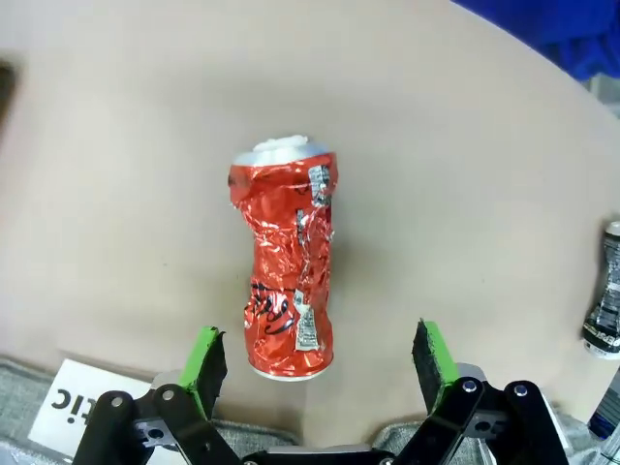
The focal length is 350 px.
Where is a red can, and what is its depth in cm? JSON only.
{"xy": [287, 263], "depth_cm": 17.9}
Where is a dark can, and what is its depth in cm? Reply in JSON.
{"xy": [606, 306], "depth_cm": 25.1}
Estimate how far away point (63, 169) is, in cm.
18.3
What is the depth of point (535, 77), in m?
0.21
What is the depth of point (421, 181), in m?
0.22
